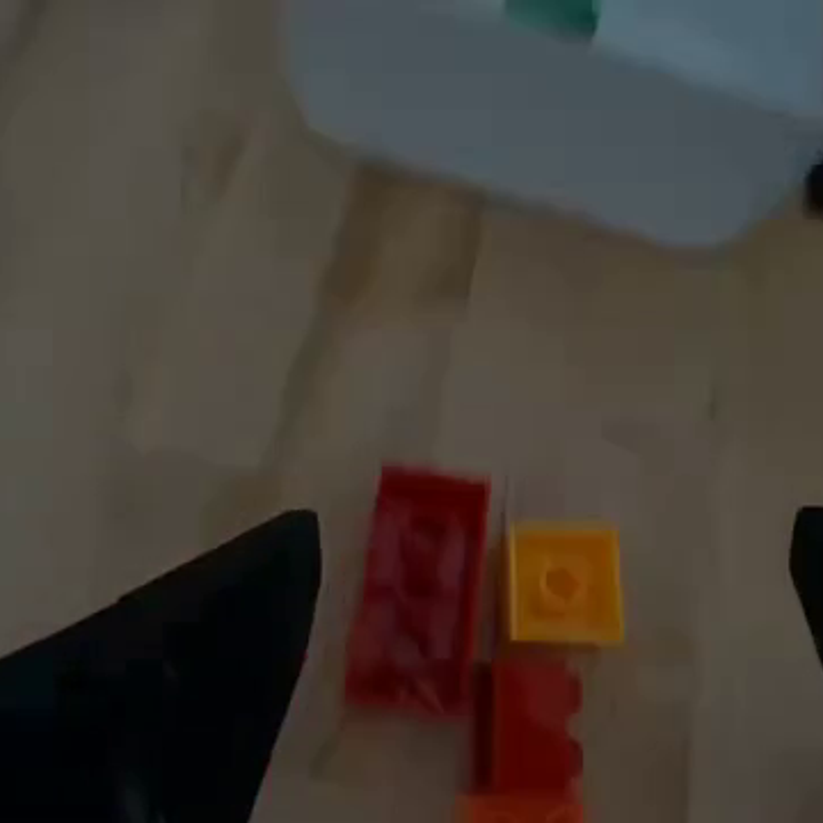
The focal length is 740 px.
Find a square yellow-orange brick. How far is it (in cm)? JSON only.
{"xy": [565, 581], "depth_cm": 20.5}
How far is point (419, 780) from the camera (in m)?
0.201
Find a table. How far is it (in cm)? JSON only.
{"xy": [104, 344], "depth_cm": 23.1}
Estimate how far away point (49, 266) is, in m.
0.238
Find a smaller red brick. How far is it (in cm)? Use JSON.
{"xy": [538, 730], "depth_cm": 18.2}
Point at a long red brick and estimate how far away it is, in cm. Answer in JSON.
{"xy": [419, 586], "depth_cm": 19.8}
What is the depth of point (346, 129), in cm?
26.5
